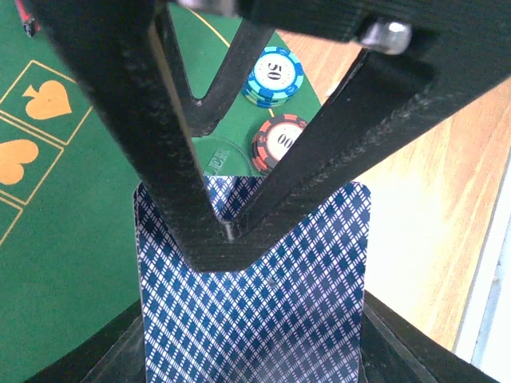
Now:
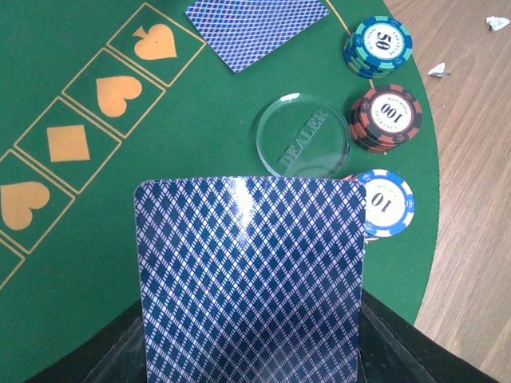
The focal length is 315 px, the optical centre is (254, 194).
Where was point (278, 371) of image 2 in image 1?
moved
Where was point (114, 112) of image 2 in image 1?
[11, 179]
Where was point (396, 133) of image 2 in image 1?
hidden
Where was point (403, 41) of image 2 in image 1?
[293, 69]
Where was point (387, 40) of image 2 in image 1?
[278, 70]
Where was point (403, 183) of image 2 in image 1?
hidden
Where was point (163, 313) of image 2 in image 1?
moved
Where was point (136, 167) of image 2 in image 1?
[42, 233]
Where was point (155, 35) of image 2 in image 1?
[46, 93]
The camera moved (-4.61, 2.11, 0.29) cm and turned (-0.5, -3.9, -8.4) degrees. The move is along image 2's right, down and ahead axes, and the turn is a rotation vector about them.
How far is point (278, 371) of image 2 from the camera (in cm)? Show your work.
Match in image 1: it moved, so can't triangulate
Estimated depth ≈ 8.1 cm
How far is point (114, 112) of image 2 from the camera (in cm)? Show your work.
Match in image 1: (11, 179)
Lens distortion: small
Corrected for the turn = (11, 179) rotated by (0.5, 3.9, 8.4) degrees = (48, 145)
Disparity in x = 48 − 114 = -66 px
Pixels from centre = 48 − 254 = -206 px
Depth = (focal length × move right − pixels from centre × move ahead) / disparity = (315 × (-4.61) − (-206) × 0.29) / (-66) = (-1452.15 − (-59.74)) / (-66) = -1392.41 / (-66) = 21.1 cm
